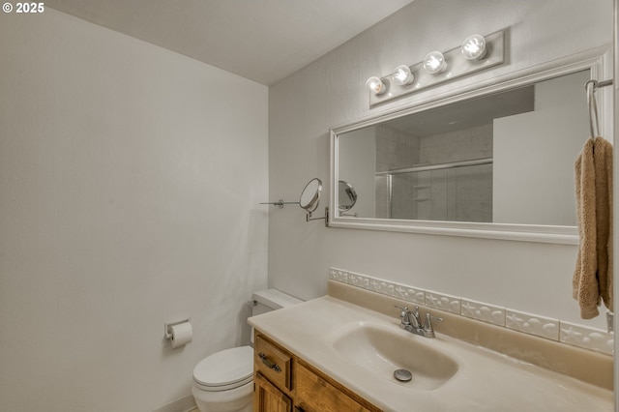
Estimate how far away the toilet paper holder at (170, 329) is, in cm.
175.4
